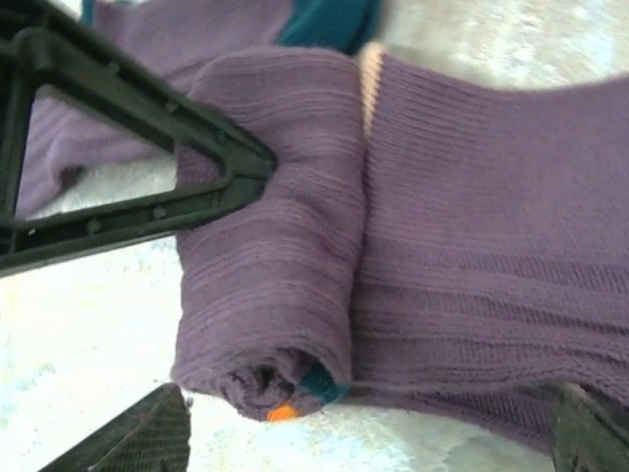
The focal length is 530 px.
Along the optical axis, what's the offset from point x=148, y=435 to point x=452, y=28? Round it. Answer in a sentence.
The distance from the camera to point x=452, y=28 minus the distance to point x=148, y=435 comes out to 7 cm.

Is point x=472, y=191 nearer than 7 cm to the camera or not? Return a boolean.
false

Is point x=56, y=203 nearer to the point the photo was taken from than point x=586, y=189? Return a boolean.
false

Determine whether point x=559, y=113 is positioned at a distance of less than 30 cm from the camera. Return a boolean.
true

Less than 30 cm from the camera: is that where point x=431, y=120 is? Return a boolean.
true

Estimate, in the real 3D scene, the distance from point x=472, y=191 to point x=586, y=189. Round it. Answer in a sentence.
The segment joining point x=472, y=191 and point x=586, y=189 has a length of 3 cm.

